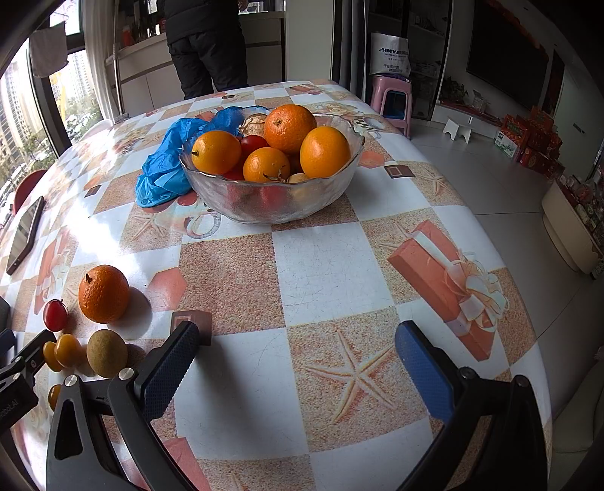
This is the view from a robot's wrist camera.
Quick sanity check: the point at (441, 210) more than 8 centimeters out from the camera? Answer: Yep
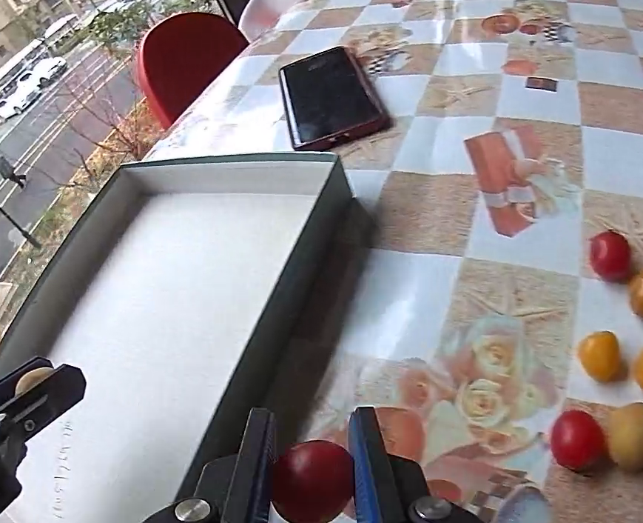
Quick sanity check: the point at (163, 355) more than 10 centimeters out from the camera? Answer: Yep
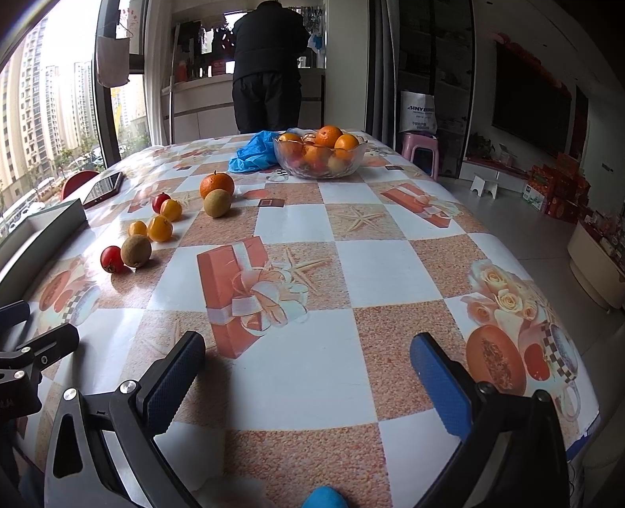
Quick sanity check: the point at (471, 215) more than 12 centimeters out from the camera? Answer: Yep
